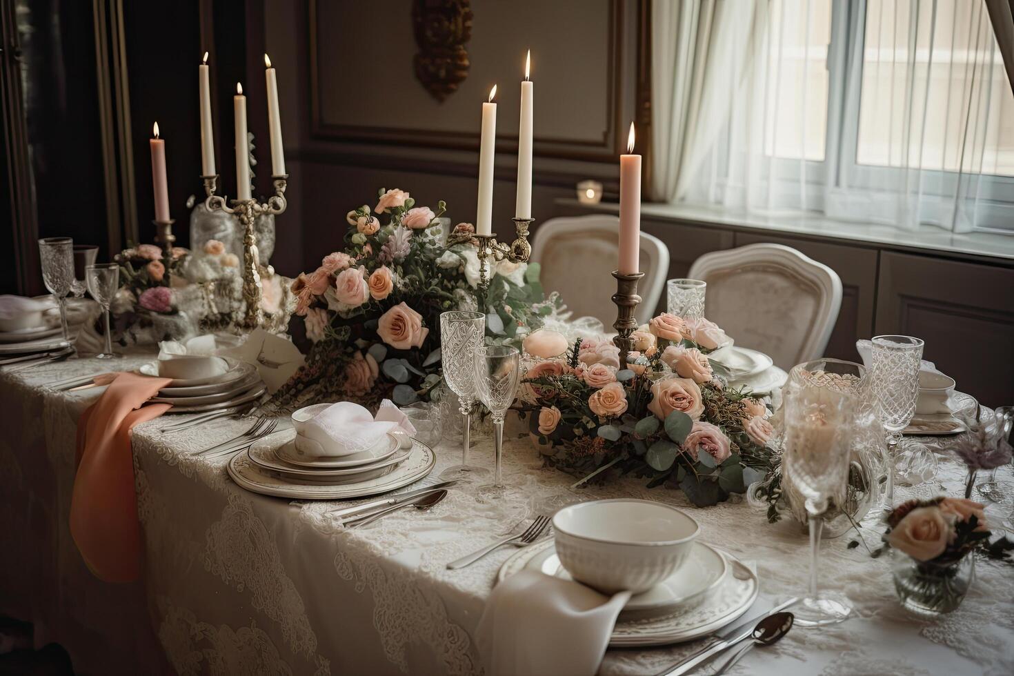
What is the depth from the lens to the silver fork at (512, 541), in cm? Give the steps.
Edges: (449, 570), (550, 517)
Real span parallel to the image plane ~ 13.5 cm
Span in pixels = sqrt((550 - 449)**2 + (570 - 517)**2) = 114 px
Focal length ~ 920 px
Distance from the camera = focal length * real span / span in pixels = 920 * 13.5 / 114 = 108.9 cm
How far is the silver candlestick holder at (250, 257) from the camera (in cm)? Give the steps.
Edges: (250, 198), (250, 330)
Real span parallel to the image plane ~ 27.6 cm
Span in pixels = 330 - 198 = 132 px
Distance from the camera = focal length * real span / span in pixels = 920 * 27.6 / 132 = 192.4 cm
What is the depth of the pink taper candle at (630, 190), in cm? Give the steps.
Edges: (631, 123), (628, 276)
Real span parallel to the image plane ~ 21.5 cm
Span in pixels = sqrt((631 - 628)**2 + (276 - 123)**2) = 153 px
Distance from the camera = focal length * real span / span in pixels = 920 * 21.5 / 153 = 129.3 cm
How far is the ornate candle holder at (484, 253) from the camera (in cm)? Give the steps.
Edges: (446, 243), (530, 244)
Real span parallel to the image plane ~ 13.6 cm
Span in pixels = sqrt((530 - 446)**2 + (244 - 243)**2) = 84 px
Distance from the camera = focal length * real span / span in pixels = 920 * 13.6 / 84 = 149.0 cm
